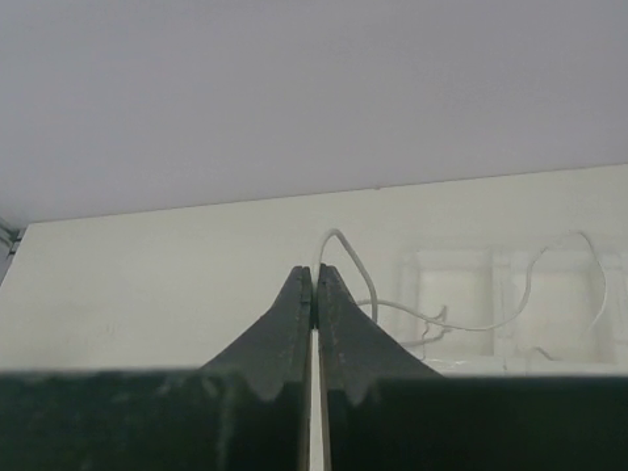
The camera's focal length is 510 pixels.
Is the surface at <258, 42> in front of the surface at <88, 333>, as seen from the camera?
yes
Is the surface at <289, 38> in front of the surface at <478, 277>, as seen from the camera?
yes
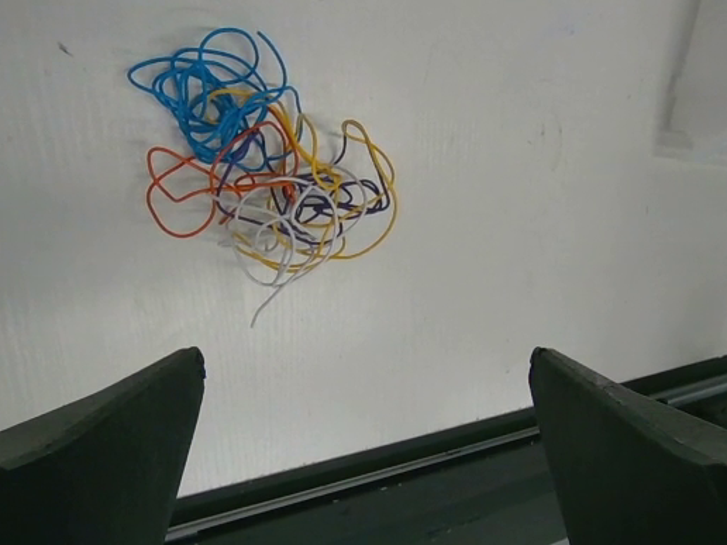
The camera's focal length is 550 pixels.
Is the surface at <192, 138> in front of the surface at <437, 293>, as seen from the camera?
yes
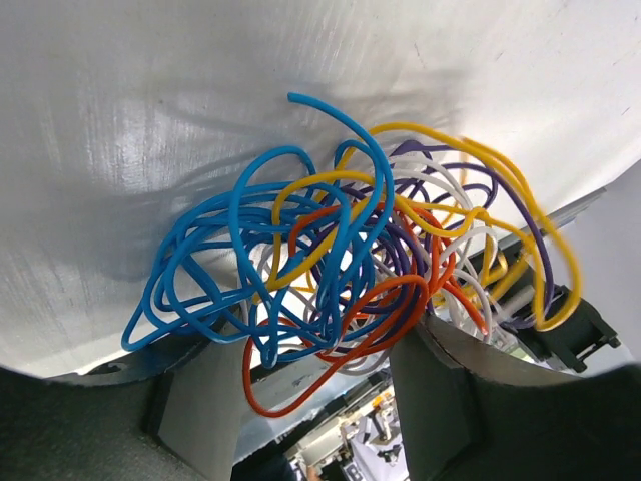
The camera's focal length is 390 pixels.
Is the surface at <521, 334> in front of the surface at <508, 376>, as seen from the camera?
no
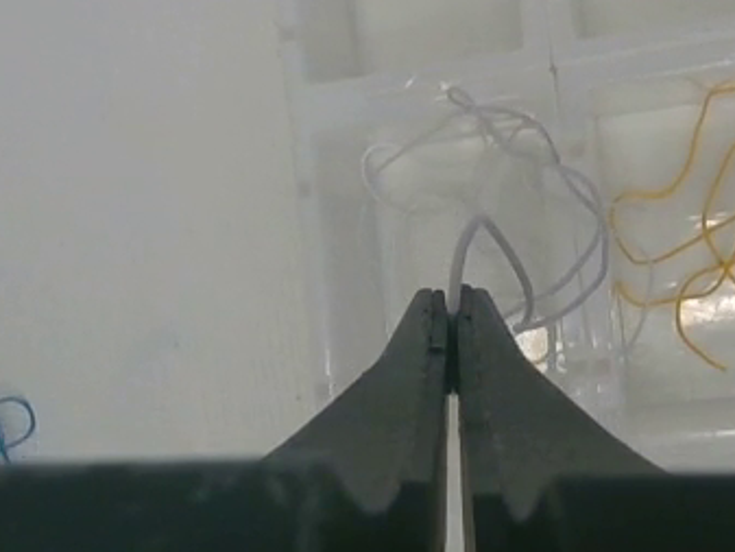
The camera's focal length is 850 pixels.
Is the surface at <11, 369> in front of the surface at <644, 97>, as seen from the camera?
no
